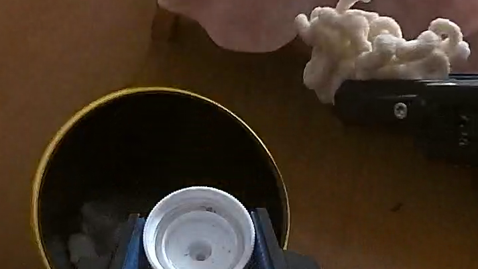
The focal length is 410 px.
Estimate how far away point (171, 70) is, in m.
0.699
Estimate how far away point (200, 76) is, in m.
0.710
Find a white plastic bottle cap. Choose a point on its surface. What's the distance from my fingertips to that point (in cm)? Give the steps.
Where the fingertips would meet: at (191, 229), depth ≈ 13.1 cm
White plastic bottle cap: at (196, 233), depth ≈ 11.3 cm
Forward = object depth − fingertip depth = 11.3 − 13.1 = -1.8 cm
Right of the fingertips ≈ 0.1 cm
Down from the fingertips ≈ -0.4 cm
Total distance = √(forward² + right² + down²) = √((-1.8)² + 0.1² + (-0.4)²) = 1.8 cm
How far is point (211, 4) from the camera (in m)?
0.440
